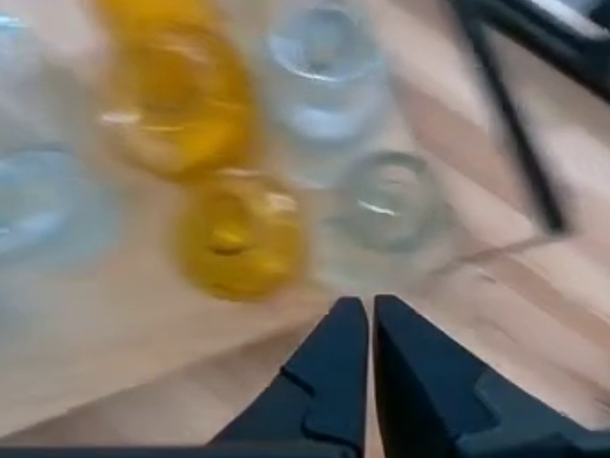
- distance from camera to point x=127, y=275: 13.1 inches
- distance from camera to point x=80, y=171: 13.5 inches
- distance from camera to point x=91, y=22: 15.8 inches
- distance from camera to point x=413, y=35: 15.7 inches
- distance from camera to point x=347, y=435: 2.4 inches
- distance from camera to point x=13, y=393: 12.8 inches
